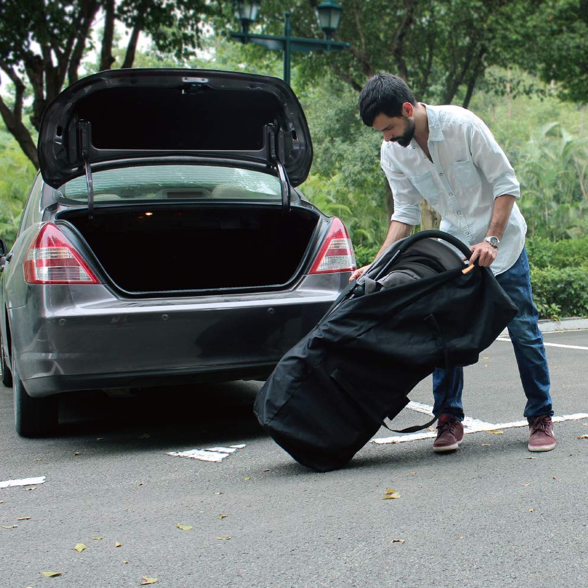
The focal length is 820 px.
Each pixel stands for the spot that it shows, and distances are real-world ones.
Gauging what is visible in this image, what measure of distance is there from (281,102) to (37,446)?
2353mm

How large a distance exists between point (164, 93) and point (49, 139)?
671mm

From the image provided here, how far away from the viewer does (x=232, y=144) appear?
16.4ft

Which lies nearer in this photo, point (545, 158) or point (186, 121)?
point (186, 121)

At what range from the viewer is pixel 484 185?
388 centimetres

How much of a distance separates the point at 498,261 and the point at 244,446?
5.27 feet

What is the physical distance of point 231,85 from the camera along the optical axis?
4494mm

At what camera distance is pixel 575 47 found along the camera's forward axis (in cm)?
1605

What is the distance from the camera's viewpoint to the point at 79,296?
398cm

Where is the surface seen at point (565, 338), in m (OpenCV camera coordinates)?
(2.99, 0.48, 9.04)

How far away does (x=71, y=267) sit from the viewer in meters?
4.00

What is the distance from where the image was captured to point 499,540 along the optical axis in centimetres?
273

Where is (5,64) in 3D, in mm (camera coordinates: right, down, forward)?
(-4264, -3388, 12171)

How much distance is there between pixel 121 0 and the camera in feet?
41.4

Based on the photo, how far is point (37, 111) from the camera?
40.1 feet

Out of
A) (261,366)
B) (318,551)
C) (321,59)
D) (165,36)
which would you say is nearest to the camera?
(318,551)

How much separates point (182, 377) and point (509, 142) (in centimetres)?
3883

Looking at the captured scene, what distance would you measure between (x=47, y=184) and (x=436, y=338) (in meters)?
2.32

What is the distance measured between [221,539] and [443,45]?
18278 mm

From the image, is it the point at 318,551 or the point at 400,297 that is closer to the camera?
the point at 318,551

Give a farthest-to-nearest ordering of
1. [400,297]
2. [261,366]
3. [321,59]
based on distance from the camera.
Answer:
1. [321,59]
2. [261,366]
3. [400,297]

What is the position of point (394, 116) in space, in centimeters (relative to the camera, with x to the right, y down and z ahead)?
(44, -79, 363)

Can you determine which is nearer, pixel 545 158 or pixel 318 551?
pixel 318 551
